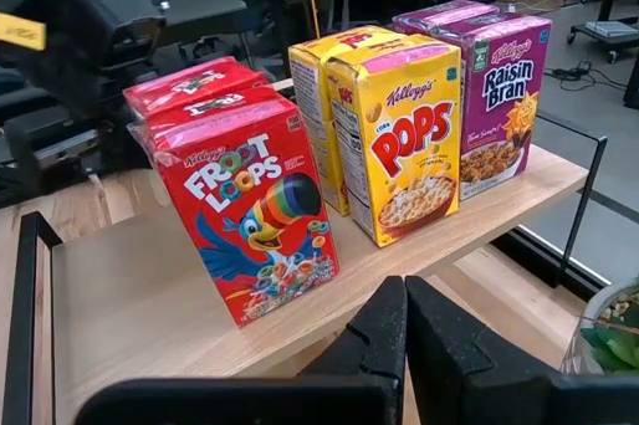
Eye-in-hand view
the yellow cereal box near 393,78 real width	7.9cm
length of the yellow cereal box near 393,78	12.5cm
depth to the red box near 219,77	22.0cm
